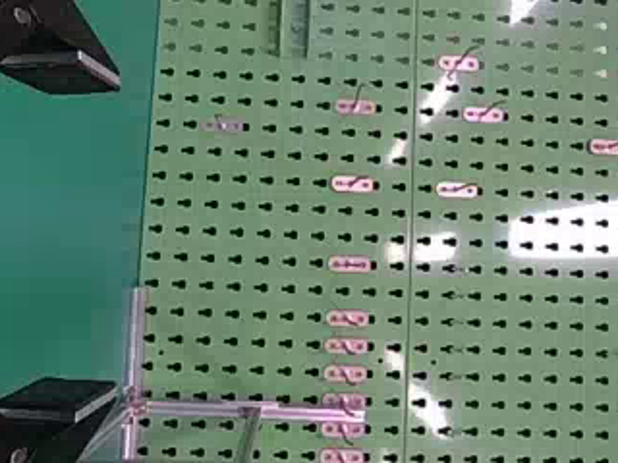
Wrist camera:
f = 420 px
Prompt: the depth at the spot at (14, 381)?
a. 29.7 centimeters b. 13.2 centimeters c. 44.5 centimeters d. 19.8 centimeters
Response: c

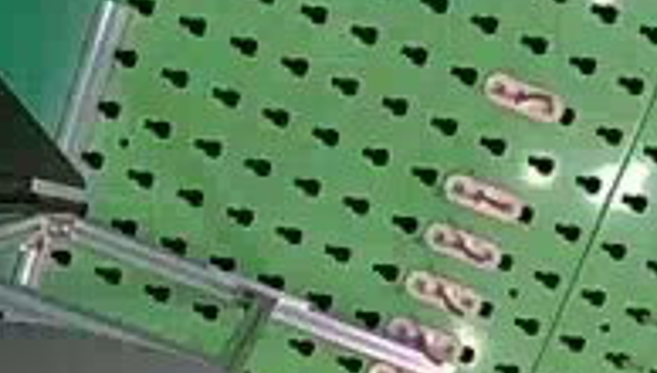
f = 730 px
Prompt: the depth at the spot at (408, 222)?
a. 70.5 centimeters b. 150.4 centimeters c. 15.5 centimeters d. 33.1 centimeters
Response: a

